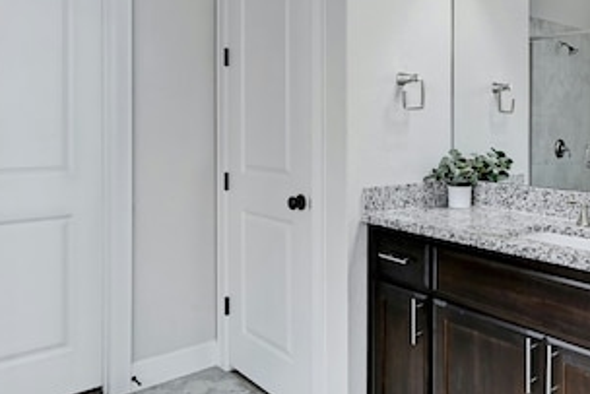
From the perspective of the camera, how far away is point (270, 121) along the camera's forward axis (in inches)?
100

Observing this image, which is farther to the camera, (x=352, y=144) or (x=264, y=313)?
(x=264, y=313)

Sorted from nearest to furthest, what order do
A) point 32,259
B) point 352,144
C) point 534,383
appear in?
point 534,383
point 352,144
point 32,259

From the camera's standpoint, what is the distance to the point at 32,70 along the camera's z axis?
247 centimetres

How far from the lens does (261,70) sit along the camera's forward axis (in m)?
2.59

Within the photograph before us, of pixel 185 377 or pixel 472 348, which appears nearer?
pixel 472 348

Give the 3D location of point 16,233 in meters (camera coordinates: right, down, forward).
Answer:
(-1.08, 0.14, 2.51)

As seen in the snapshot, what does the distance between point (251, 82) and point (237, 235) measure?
27.8 inches

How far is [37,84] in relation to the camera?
2.48 m

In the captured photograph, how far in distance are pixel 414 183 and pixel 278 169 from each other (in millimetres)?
562

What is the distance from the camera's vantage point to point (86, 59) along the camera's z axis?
8.45ft

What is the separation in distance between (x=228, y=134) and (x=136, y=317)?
901 millimetres

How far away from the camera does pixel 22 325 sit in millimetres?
2559

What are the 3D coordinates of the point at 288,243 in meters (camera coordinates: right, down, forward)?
(-0.02, 0.19, 2.51)

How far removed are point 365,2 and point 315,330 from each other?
1.23 metres

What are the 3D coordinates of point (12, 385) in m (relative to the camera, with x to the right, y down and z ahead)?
(-1.10, 0.73, 2.56)

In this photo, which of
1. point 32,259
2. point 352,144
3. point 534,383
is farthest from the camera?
point 32,259

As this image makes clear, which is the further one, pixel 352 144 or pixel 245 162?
pixel 245 162

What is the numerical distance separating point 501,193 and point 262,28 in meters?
1.20

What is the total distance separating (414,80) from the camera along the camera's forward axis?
2.30 m

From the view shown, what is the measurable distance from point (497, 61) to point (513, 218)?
2.14 feet

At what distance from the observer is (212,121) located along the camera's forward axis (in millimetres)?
2913

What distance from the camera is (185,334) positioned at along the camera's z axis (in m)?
2.94
